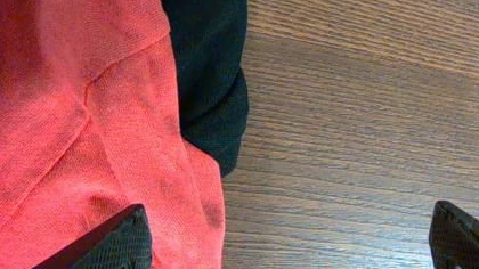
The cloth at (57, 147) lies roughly 9.3 cm from the fingertips.
